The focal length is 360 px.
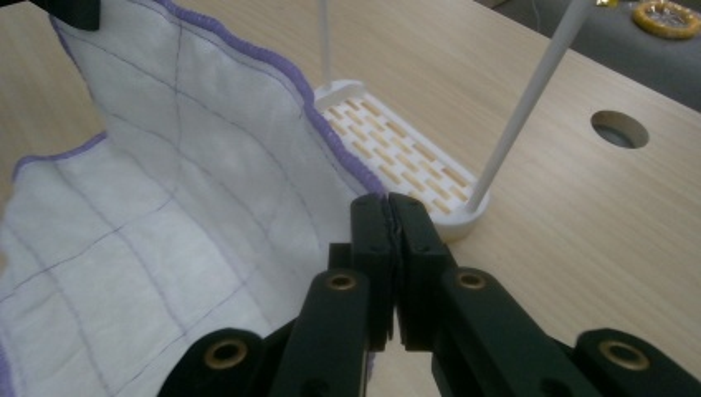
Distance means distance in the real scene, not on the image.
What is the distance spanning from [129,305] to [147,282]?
0.016m

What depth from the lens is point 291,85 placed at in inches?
6.02

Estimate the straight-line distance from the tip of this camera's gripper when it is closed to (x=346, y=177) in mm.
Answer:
23

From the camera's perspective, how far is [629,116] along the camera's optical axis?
335 millimetres

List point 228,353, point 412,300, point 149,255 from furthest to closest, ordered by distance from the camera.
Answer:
point 149,255 > point 412,300 > point 228,353

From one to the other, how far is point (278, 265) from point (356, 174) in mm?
109

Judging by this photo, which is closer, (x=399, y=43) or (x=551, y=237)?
(x=551, y=237)

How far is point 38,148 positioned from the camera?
0.289 m

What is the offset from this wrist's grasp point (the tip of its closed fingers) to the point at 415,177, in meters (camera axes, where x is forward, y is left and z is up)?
(0.155, -0.040, 0.022)

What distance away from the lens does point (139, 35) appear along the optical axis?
195mm

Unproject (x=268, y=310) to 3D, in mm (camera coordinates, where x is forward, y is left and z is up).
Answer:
(216, 49, -67)

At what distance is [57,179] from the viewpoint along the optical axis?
272mm

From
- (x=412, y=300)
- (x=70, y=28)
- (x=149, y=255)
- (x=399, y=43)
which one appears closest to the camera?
(x=412, y=300)

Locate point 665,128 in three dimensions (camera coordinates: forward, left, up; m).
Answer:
(0.327, -0.289, 0.064)

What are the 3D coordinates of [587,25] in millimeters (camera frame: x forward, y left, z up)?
(1607, -1073, 779)

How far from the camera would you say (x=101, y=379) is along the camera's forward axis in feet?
0.640

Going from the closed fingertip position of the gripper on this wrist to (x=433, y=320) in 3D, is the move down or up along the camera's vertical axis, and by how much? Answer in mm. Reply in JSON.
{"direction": "down", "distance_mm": 19}

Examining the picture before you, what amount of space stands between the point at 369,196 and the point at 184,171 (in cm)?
18.7

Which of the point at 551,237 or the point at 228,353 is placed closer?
the point at 228,353

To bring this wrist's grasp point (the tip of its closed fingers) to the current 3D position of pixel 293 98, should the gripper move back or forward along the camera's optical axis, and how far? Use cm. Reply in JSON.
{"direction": "forward", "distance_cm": 3.9}

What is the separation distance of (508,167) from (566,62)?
0.183 metres

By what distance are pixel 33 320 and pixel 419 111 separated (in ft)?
1.031

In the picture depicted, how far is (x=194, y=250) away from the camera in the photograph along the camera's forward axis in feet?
0.790

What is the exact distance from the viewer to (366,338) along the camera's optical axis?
0.198 feet

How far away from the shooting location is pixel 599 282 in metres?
0.236

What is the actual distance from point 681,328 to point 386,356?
185 mm

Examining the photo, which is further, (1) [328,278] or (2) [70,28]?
(2) [70,28]
